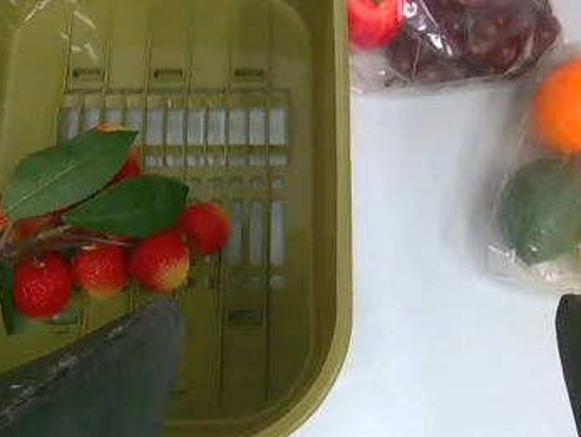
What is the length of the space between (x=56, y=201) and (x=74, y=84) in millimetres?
179

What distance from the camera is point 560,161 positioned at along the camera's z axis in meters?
0.476

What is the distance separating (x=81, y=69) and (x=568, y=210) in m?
0.398

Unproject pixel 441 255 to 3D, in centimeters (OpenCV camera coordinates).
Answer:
(12.0, 2.9, 50.7)

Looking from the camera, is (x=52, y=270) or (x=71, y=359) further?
(x=52, y=270)

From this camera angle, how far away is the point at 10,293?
435 millimetres

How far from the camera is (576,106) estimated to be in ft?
1.537

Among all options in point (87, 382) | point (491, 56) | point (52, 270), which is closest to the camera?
point (87, 382)

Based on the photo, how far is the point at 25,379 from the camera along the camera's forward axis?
0.100 meters

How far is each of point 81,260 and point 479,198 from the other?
0.302m

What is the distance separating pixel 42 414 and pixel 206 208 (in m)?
0.390

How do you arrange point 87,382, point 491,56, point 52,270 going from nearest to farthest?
1. point 87,382
2. point 52,270
3. point 491,56

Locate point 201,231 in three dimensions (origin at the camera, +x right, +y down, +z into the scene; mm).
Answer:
(-61, 10, 476)

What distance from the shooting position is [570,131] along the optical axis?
1.553 ft

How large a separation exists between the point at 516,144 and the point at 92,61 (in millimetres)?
350

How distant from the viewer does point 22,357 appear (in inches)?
18.79

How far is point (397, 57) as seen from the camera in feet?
1.716

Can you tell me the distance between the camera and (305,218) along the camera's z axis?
50.8 centimetres

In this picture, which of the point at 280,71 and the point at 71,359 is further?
the point at 280,71

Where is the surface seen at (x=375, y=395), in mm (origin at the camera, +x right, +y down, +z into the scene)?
(64, 132, 479)

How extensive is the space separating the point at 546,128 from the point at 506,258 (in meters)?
0.107

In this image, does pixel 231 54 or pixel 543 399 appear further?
pixel 231 54

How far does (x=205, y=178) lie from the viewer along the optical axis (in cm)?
52.4
